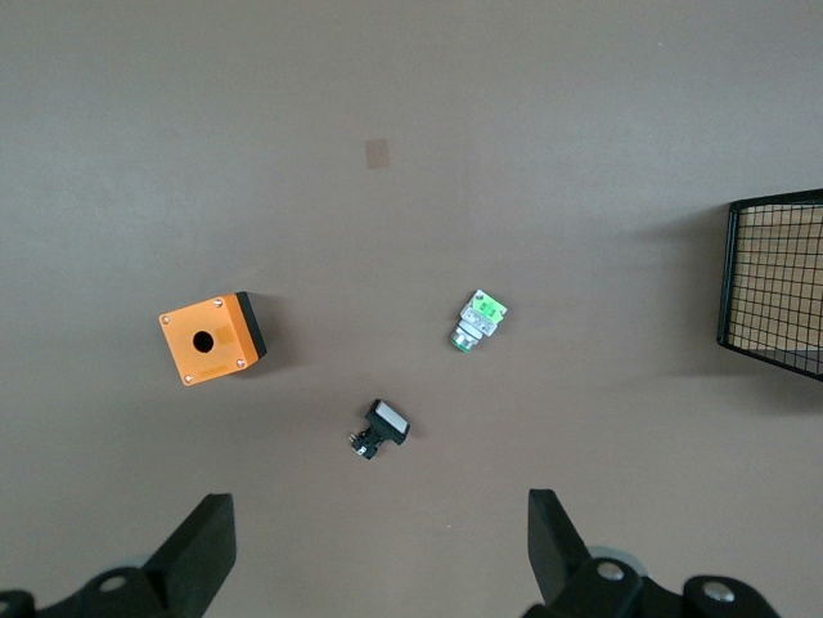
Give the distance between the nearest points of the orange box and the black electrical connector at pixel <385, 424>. ~127 mm
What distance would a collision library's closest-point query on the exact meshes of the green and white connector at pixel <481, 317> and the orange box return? ~199 mm
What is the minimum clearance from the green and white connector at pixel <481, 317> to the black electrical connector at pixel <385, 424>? ~100 mm
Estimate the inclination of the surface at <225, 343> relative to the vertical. ~89 deg
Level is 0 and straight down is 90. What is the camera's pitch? ~82 deg
